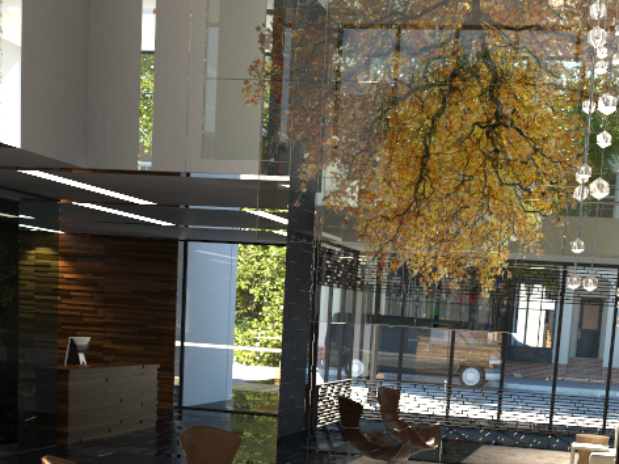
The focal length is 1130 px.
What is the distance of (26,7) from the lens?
30.3ft

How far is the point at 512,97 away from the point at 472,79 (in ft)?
1.01

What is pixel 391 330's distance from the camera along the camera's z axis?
9.29 m

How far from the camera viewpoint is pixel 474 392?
9060 mm

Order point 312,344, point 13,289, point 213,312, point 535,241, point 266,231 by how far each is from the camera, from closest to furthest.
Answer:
point 535,241
point 266,231
point 312,344
point 13,289
point 213,312

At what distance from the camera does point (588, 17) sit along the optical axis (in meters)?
8.18

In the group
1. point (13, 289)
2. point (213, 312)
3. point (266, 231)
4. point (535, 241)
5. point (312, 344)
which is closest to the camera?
point (535, 241)

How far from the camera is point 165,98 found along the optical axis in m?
9.96

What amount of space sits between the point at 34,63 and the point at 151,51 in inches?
42.3

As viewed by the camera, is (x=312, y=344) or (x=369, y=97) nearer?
(x=369, y=97)

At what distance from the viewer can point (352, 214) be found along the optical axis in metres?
8.50

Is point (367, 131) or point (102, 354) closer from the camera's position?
point (367, 131)

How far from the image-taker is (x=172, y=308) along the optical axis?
19245 millimetres

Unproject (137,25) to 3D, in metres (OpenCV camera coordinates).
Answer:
(-1.40, -1.61, 10.08)

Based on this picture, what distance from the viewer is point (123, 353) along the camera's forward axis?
19.4m

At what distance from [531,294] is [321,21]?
2.55 metres

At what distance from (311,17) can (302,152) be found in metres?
0.92

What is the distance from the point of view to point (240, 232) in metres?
16.9

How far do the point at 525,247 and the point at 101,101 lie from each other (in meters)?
3.96

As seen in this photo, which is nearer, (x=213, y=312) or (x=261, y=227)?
(x=261, y=227)

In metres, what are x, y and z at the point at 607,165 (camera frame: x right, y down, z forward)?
(2.05, -0.44, 8.04)

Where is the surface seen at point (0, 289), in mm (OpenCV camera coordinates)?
(-3210, 613, 12178)

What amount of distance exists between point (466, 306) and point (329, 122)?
5.40 feet
